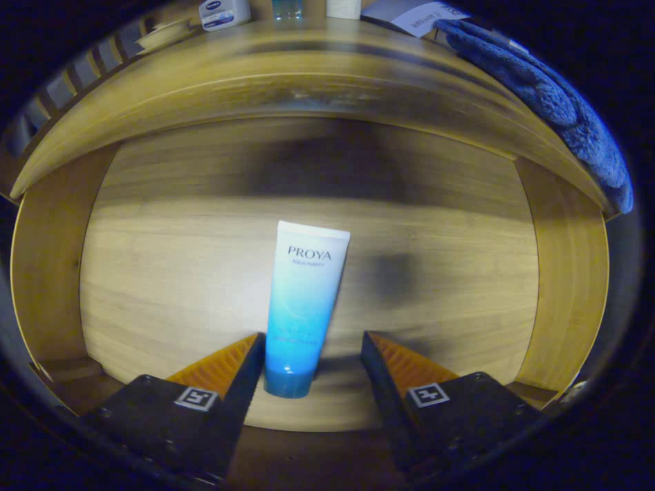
From the viewpoint of this photo, the wooden drawer near 158,272 is 0.15 m away.
The vector from the wooden drawer near 158,272 to the surface at 312,184 has a length of 0.15 m.
Seen from the camera, the surface at 312,184 lies at a depth of 0.16 m.
Measured in 3D, the distance from the surface at 427,264 to the surface at 439,355 is 0.09 m.
The straight-line distance between the surface at 377,282 and the surface at 202,326 is 0.14 m.
